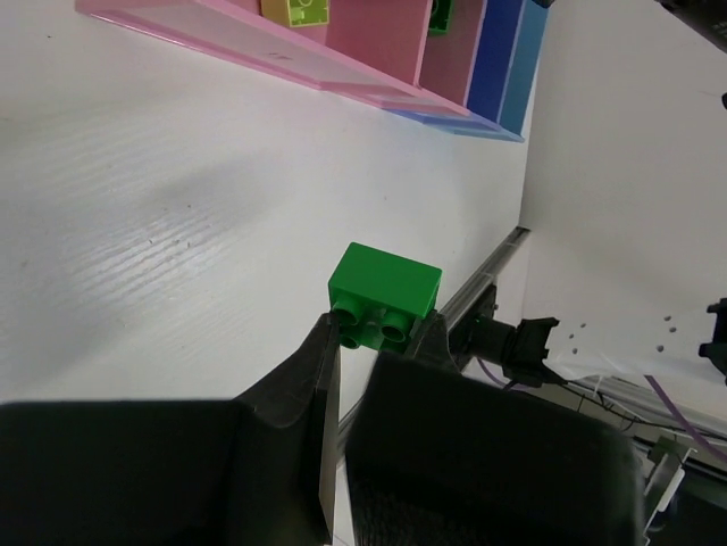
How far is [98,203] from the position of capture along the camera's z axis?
0.20 m

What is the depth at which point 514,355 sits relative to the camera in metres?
0.62

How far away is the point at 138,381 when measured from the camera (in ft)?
0.77

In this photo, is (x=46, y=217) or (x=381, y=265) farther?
(x=46, y=217)

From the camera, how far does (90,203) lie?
0.19m

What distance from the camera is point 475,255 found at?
640mm

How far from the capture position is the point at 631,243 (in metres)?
0.75

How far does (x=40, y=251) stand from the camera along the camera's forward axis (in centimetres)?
18.1

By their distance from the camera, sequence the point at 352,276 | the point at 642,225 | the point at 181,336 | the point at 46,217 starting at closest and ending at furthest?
the point at 352,276 < the point at 46,217 < the point at 181,336 < the point at 642,225

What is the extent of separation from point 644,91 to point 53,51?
0.74 meters

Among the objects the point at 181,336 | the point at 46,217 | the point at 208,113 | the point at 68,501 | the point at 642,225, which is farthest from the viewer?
the point at 642,225

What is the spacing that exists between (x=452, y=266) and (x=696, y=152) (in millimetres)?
413

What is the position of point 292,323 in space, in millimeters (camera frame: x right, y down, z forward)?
(-53, 34, 330)

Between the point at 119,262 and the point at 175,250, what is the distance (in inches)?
1.17

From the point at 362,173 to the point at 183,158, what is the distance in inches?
6.38

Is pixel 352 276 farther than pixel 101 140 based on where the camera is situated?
No

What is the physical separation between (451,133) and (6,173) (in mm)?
393

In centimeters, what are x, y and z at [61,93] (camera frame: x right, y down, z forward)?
(-11.8, -7.2, 17.3)

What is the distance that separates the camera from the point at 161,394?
0.25 m

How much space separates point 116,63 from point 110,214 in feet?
0.21

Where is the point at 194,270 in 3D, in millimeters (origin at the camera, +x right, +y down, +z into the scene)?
(-94, -4, 247)

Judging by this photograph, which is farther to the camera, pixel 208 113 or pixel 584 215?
pixel 584 215

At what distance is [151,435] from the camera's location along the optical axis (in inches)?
1.45
